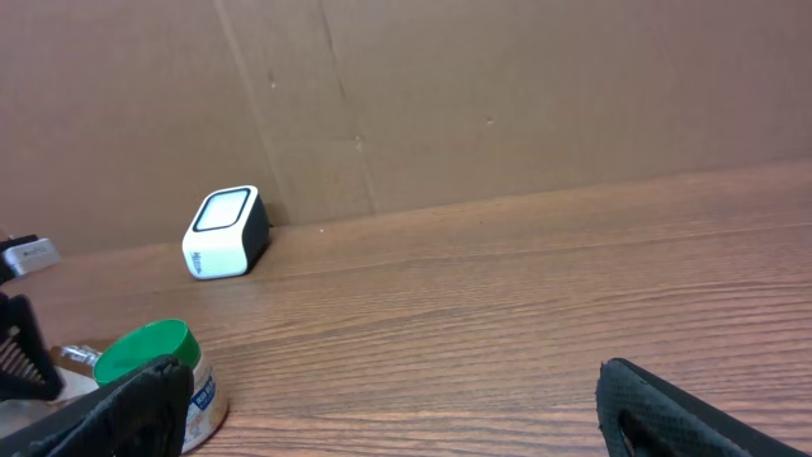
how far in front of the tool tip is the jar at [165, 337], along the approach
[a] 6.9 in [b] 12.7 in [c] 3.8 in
a
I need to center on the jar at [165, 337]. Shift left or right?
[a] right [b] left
b
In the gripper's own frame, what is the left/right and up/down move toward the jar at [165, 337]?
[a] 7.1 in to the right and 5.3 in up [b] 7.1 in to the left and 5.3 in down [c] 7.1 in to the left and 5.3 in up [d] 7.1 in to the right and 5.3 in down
b
